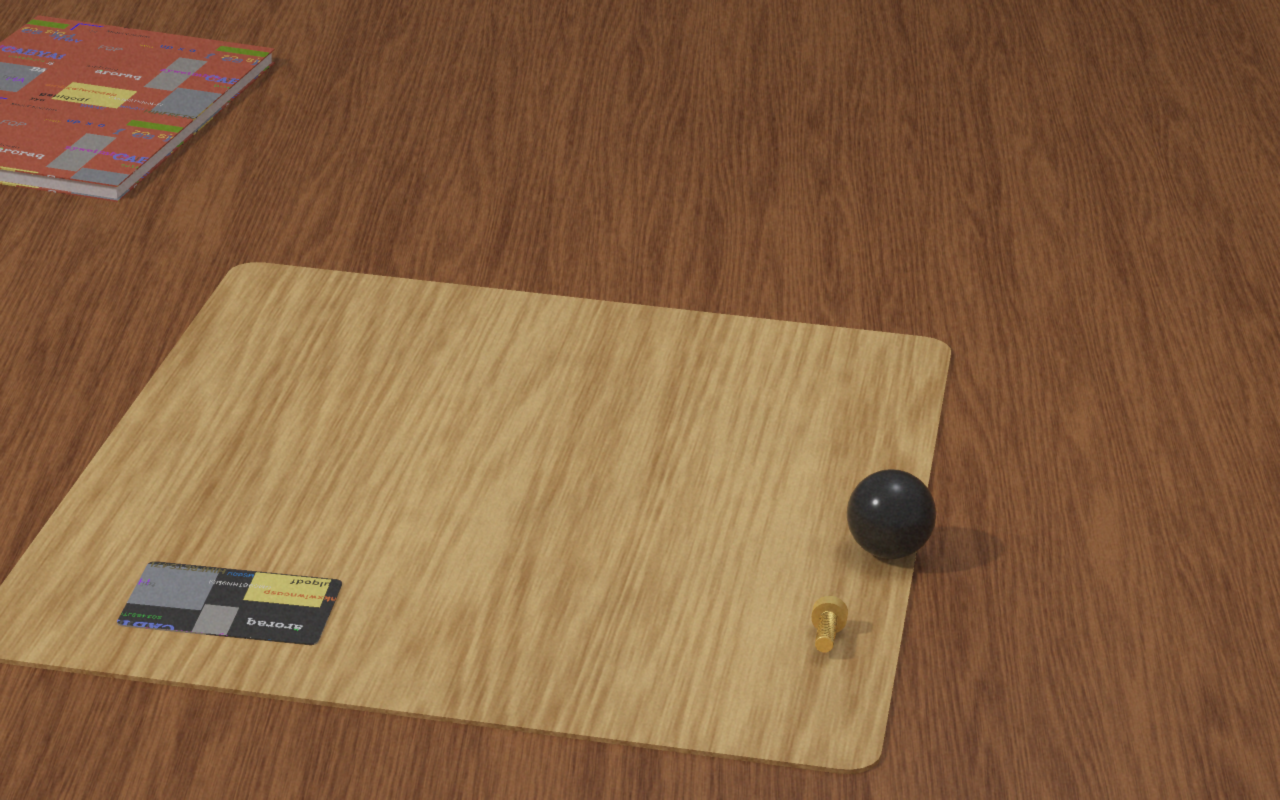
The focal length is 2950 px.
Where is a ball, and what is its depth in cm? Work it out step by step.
Location: (891, 514)
Edge pixels: (846, 514), (935, 514)
Apparent span = 935 − 846 = 89 px
Real span ≈ 3.9 cm
Depth = focal length × real span / apparent span = 2950 × 3.9 / 89 = 129.3 cm
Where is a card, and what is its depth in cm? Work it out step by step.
Location: (231, 603)
Edge pixels: (132, 593), (330, 612)
Apparent span = √((330 − 132)² + (612 − 593)²) = 199 px
Real span ≈ 8.6 cm
Depth = focal length × real span / apparent span = 2950 × 8.6 / 199 = 127.5 cm
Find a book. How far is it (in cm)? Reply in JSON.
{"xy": [109, 101], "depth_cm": 174.5}
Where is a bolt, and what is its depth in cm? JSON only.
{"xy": [828, 621], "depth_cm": 124.2}
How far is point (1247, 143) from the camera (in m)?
1.79
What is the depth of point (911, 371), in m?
1.49
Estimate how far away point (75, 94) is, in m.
1.75
